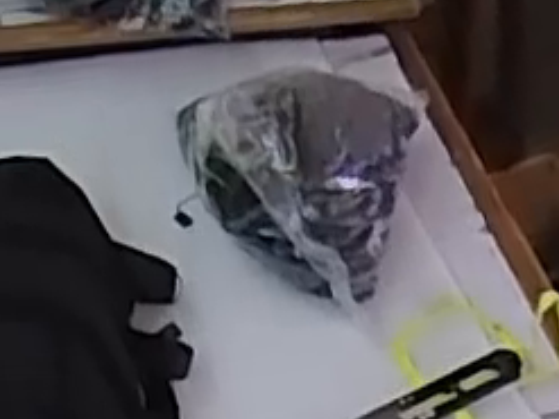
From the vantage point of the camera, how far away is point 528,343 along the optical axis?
691 mm

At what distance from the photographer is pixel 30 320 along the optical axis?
1.789ft

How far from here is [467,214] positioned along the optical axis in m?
0.774

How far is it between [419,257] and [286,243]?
8.4 cm

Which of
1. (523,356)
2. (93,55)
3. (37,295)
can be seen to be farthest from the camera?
(93,55)

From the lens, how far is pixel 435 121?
813mm

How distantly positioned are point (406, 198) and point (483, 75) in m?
1.350

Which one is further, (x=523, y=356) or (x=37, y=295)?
(x=523, y=356)

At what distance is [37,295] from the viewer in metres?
0.559

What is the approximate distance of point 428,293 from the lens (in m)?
0.709

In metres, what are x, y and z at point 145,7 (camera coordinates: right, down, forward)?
(-0.083, -0.126, 0.825)

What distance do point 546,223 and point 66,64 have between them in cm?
46.6

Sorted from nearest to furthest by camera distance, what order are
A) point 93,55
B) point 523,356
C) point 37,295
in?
point 37,295 → point 523,356 → point 93,55

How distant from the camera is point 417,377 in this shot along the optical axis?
66.4 cm

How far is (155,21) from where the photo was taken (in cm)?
83.4

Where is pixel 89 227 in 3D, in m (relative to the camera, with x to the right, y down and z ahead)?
(-0.095, 0.009, 0.667)

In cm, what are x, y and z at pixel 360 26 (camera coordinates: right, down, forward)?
(5.4, -12.2, 89.0)

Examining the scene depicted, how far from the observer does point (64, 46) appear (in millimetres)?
839

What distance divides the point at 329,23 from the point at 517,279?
23.2 cm

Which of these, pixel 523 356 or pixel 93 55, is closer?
pixel 523 356

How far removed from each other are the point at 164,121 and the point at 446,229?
20.8 cm

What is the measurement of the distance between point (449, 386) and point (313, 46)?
304 mm
